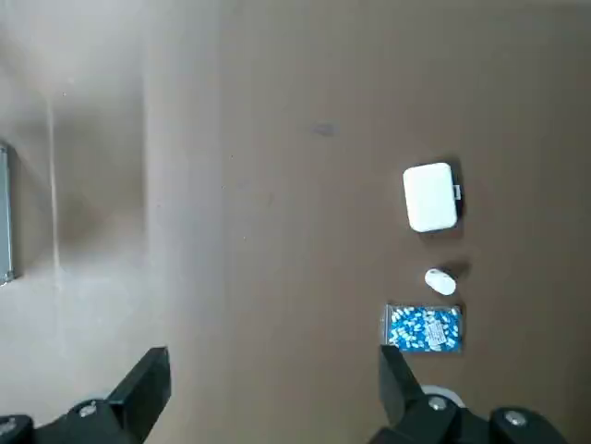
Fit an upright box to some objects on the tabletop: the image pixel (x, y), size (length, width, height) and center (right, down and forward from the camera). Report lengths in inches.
1. white square box: [431, 194], [4.2, 3.3, 1.3], [8.9, -1.7, 23.7] in
2. small white oval object: [439, 280], [1.4, 1.3, 2.1], [9.6, 3.9, 23.8] in

